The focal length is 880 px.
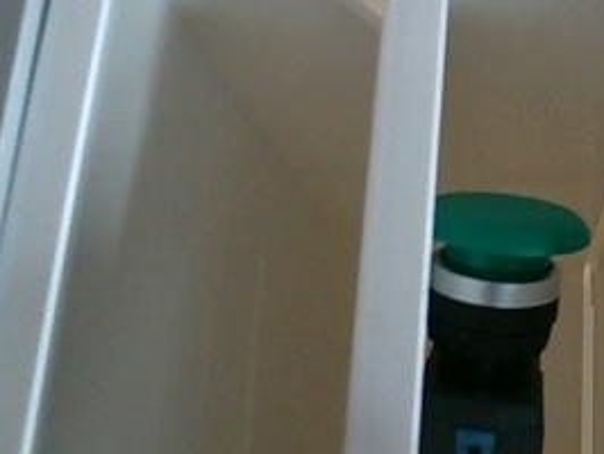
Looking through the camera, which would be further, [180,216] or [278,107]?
[278,107]

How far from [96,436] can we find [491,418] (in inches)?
3.42

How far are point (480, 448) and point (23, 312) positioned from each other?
10.2 centimetres

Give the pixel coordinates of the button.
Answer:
(491,332)

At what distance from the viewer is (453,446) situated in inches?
7.77

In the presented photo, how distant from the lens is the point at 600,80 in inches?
8.63

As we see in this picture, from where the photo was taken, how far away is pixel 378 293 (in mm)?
159

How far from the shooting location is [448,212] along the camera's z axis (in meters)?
0.205

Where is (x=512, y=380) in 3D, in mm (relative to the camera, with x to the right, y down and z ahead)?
(50, 36, 204)

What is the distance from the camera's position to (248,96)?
0.262 m

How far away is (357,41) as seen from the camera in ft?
0.773

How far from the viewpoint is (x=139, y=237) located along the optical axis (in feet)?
0.684

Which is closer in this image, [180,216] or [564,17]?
[564,17]

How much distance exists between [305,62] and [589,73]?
7.7 cm

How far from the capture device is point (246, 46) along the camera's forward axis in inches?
9.34

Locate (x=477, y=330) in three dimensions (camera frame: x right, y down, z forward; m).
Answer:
(0.041, 0.024, 0.202)

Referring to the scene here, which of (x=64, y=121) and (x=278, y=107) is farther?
(x=278, y=107)

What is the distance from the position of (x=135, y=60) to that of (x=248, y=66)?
5.1cm
